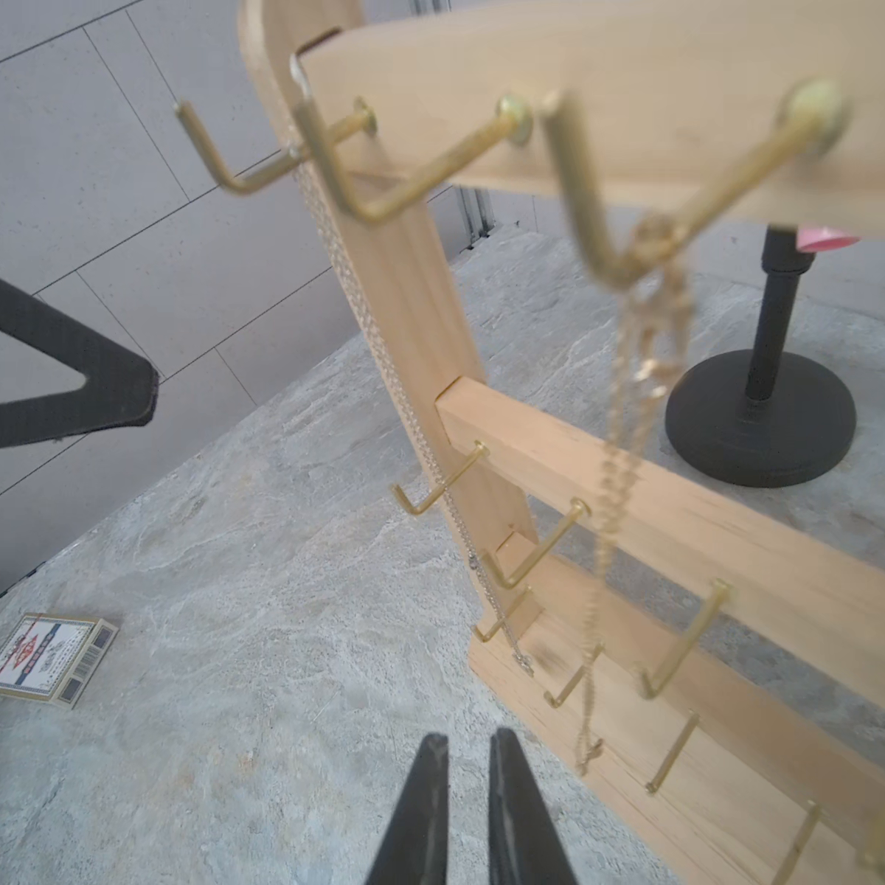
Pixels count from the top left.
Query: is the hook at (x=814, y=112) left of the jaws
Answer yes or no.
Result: No
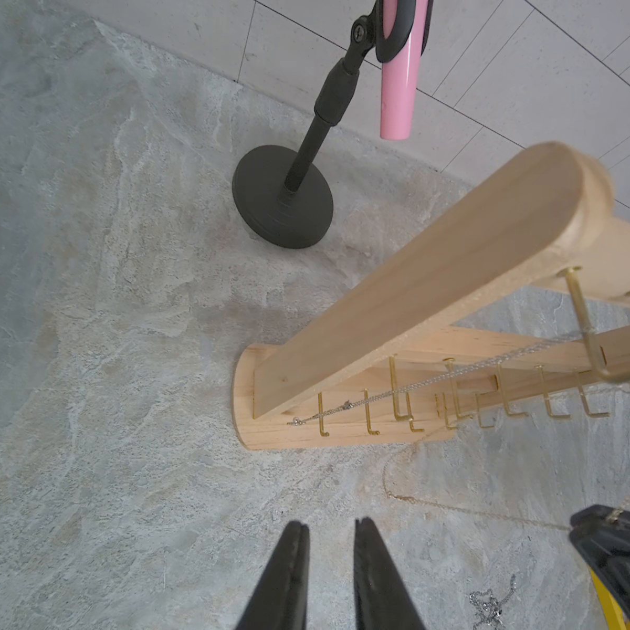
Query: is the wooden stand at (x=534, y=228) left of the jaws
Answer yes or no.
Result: No
